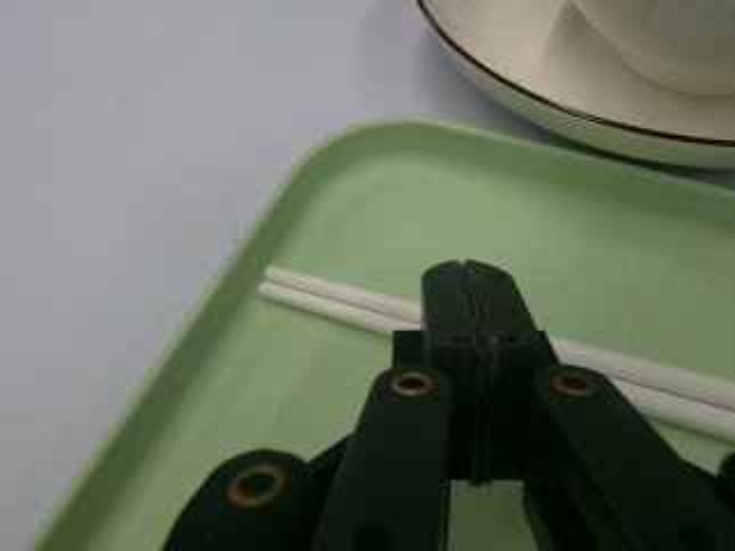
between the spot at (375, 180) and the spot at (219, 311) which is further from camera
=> spot at (375, 180)
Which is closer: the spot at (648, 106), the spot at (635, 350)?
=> spot at (635, 350)
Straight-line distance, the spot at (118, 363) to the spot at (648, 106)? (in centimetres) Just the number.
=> 17
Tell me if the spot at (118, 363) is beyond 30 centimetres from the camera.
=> no
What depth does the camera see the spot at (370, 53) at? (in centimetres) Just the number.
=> 19
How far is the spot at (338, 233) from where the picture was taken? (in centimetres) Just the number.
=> 15
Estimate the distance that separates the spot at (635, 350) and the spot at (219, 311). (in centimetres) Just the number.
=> 10
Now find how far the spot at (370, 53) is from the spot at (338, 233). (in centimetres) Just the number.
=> 8
